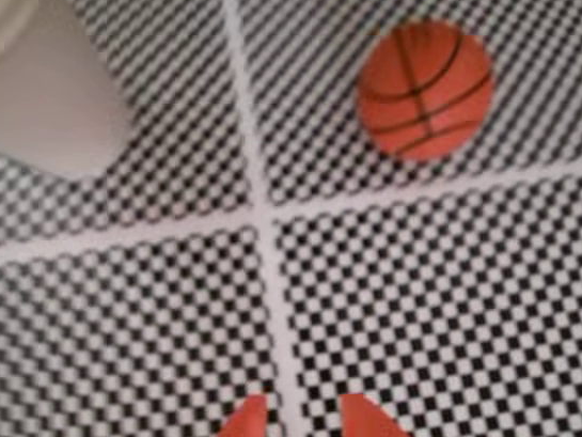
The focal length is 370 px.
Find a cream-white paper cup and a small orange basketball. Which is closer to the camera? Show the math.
Cream-white paper cup: pixel (34, 86), depth: about 12.3 cm
Small orange basketball: pixel (426, 89), depth: about 14.3 cm
Depths: 12.3 < 14.3
Closer: cream-white paper cup
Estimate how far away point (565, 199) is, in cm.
18.8
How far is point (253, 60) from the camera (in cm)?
19.1
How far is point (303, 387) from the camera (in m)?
0.170
